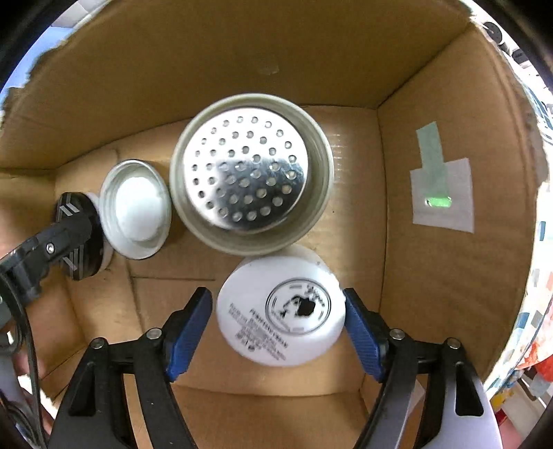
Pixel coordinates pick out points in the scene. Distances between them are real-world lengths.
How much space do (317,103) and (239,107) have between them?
7.9cm

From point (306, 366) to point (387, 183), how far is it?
15.1 cm

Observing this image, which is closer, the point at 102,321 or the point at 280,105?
the point at 280,105

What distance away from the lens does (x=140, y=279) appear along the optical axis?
0.471 ft

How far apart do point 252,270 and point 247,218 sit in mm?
22

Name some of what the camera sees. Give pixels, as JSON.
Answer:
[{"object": "brown cardboard box", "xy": [242, 52]}]

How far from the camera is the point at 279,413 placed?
0.133 m

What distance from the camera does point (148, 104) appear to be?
97 mm

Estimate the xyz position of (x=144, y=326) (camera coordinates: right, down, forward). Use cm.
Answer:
(-11.4, 8.1, 15.1)

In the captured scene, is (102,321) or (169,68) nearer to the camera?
(169,68)

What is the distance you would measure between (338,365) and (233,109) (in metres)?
0.185

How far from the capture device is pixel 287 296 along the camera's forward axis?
83 millimetres

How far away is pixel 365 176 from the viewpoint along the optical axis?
0.407 ft

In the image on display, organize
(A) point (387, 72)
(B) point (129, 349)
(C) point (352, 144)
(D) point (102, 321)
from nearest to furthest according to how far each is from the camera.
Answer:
(B) point (129, 349), (A) point (387, 72), (C) point (352, 144), (D) point (102, 321)

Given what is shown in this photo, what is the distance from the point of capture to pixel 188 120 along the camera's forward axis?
0.404 feet

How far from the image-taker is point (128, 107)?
93mm

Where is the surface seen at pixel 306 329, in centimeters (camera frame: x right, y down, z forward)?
(1.4, 4.1, 8.4)

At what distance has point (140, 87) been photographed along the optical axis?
3.04 inches
